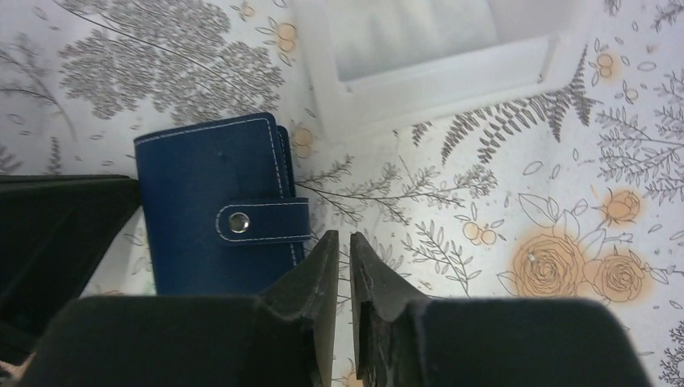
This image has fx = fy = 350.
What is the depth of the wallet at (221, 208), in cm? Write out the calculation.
Real span ≈ 7.7 cm
Edges: (145, 220), (297, 197)
Apparent span = √((297 − 145)² + (220 − 197)²) = 154 px
Depth = focal length × real span / apparent span = 350 × 7.7 / 154 = 17.5 cm
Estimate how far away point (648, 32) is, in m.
0.199
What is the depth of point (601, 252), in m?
0.192
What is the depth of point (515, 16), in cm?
19.5
